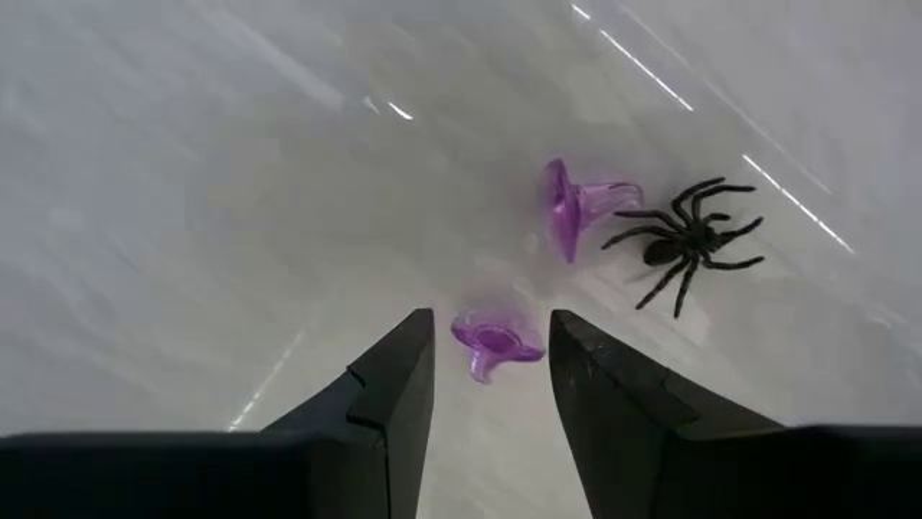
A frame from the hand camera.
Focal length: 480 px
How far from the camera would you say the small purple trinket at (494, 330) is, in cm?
12.2

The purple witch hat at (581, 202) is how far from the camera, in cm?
10.7

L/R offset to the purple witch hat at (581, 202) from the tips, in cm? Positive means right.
1.8

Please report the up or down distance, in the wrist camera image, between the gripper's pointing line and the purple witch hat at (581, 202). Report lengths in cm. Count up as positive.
3.0

